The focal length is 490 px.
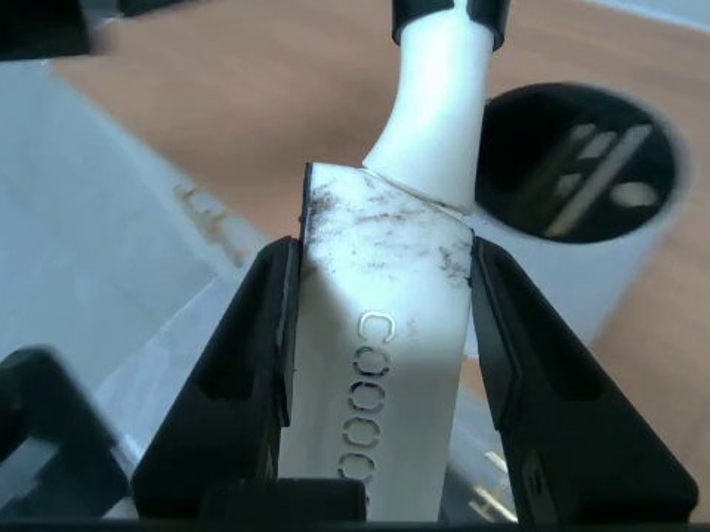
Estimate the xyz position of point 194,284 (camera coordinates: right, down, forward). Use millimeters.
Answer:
(-493, 58, 1474)

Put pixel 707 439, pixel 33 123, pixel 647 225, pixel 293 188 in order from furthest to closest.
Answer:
pixel 33 123
pixel 293 188
pixel 707 439
pixel 647 225

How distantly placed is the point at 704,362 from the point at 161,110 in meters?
0.823

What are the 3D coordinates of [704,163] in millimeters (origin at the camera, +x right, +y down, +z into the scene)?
(401, -118, 557)

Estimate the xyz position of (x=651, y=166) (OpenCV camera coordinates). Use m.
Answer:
(0.194, -0.065, 0.317)

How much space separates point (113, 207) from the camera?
1159 millimetres

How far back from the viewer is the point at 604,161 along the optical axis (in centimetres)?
33.0

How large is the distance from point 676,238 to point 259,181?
501mm

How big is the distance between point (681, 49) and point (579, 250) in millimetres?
568

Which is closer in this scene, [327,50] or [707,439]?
[707,439]

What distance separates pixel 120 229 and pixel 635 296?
1139 mm

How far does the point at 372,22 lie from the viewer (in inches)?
33.30

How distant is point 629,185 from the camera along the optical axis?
0.315m

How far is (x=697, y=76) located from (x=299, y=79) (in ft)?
1.850

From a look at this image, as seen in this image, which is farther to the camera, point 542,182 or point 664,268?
point 664,268

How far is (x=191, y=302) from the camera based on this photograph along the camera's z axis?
59.86 inches

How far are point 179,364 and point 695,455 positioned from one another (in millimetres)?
1337

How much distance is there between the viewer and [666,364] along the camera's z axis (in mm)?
439

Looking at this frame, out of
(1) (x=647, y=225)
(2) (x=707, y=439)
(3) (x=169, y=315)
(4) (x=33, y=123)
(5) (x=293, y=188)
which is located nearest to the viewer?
(1) (x=647, y=225)

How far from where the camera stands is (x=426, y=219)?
0.479 ft

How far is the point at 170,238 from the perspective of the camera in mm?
1317

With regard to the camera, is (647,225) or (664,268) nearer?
(647,225)

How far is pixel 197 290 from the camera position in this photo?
1497mm
